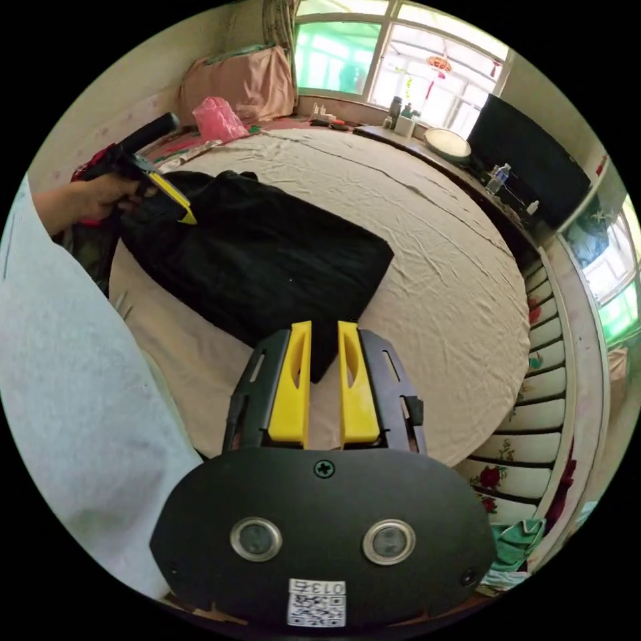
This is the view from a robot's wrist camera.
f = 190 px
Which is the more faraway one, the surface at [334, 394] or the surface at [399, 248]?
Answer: The surface at [399, 248]
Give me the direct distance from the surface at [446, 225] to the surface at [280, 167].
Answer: Approx. 641 millimeters
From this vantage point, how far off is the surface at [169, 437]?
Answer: Approx. 213 millimeters
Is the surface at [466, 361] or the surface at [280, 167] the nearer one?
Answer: The surface at [466, 361]
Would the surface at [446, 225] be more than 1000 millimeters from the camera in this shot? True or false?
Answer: False
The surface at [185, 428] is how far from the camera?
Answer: Approx. 236 millimeters
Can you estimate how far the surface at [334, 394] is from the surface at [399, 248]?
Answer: Approx. 388 millimeters
